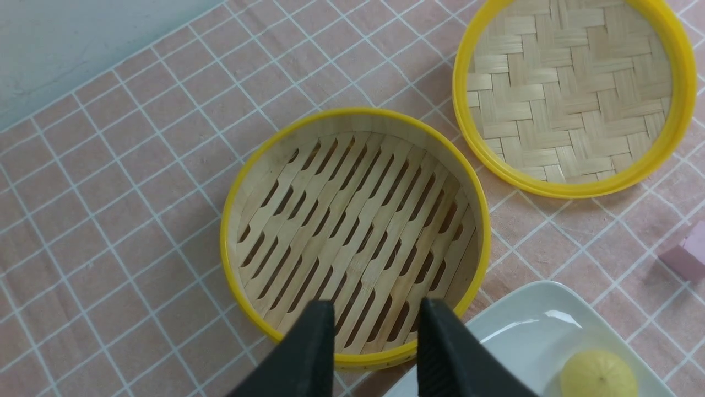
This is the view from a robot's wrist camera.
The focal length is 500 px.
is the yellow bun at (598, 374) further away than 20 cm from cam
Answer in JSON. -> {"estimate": true}
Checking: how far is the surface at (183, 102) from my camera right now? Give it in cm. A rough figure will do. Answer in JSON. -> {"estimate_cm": 53}
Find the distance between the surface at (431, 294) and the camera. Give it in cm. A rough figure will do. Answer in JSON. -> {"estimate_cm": 41}
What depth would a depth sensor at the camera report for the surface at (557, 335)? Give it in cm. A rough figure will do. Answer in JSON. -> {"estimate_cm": 42}
